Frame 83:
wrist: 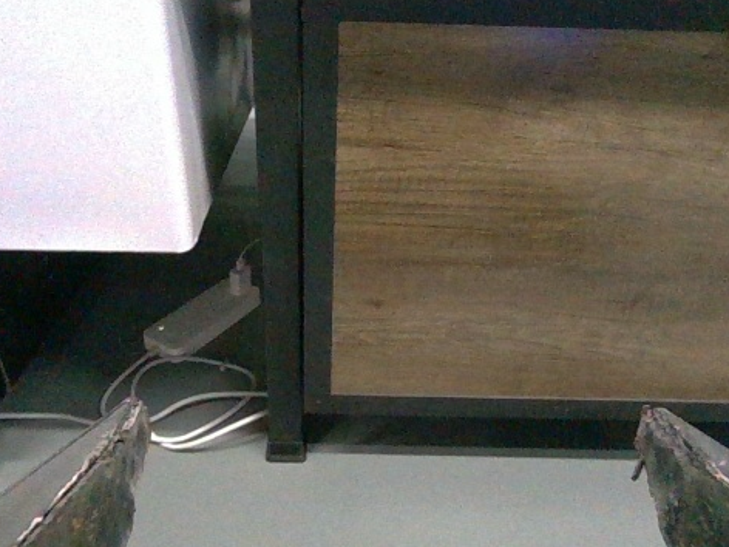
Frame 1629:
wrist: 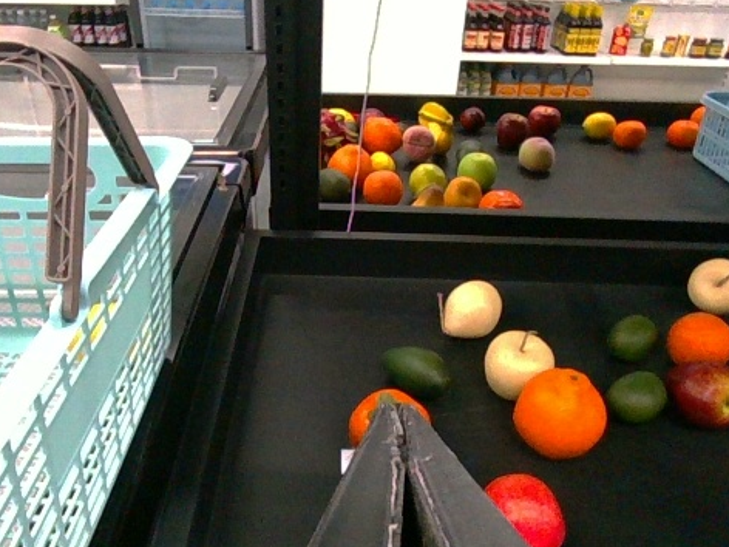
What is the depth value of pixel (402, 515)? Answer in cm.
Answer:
Approximately 8.4 centimetres.
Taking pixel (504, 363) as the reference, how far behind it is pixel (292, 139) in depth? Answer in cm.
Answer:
17.0 centimetres behind.
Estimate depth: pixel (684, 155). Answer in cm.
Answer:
The camera is 163.5 centimetres from pixel (684, 155).
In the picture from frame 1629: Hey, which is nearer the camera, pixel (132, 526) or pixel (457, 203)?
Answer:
pixel (132, 526)
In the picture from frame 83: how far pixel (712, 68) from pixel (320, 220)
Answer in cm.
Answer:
Approximately 34.2 centimetres.
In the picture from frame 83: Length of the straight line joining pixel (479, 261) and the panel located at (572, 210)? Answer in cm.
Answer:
It comes to 9.4 centimetres.
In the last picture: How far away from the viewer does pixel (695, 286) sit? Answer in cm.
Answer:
Pixel (695, 286) sits about 96.2 centimetres away.
